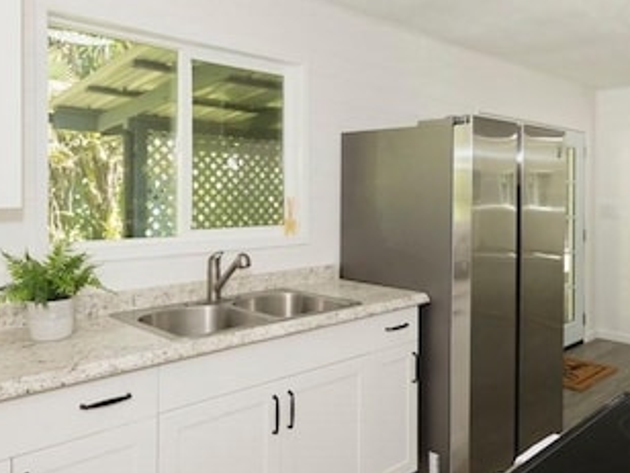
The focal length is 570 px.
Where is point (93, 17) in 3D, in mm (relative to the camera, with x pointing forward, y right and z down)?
(2354, -864, -865)

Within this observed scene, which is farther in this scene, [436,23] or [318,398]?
[436,23]

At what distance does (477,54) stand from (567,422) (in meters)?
2.58

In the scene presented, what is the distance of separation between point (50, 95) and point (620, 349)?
4.89 meters

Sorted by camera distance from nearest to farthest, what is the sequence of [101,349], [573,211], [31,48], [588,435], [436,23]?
[588,435] → [101,349] → [31,48] → [436,23] → [573,211]

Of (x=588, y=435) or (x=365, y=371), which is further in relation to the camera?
(x=365, y=371)

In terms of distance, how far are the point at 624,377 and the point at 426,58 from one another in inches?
112

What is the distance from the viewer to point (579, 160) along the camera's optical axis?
508 cm

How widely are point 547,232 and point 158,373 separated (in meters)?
2.02

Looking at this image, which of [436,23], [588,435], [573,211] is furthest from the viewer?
[573,211]

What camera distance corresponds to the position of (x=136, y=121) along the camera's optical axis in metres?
2.61

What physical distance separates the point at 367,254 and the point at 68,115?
1.51 meters

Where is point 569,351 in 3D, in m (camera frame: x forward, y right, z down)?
(4.88, 2.28, 1.02)

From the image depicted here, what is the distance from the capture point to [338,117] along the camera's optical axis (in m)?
3.16

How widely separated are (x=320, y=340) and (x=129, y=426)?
766mm

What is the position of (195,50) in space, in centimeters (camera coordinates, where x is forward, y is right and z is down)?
(272, -54, -86)

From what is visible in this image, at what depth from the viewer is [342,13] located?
3.19 meters

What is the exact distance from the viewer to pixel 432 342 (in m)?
2.63

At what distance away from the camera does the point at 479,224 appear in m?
2.49

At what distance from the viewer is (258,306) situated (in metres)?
2.75

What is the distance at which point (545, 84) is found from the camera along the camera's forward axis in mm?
4697

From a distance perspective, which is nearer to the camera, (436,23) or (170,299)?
(170,299)

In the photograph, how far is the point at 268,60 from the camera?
296cm
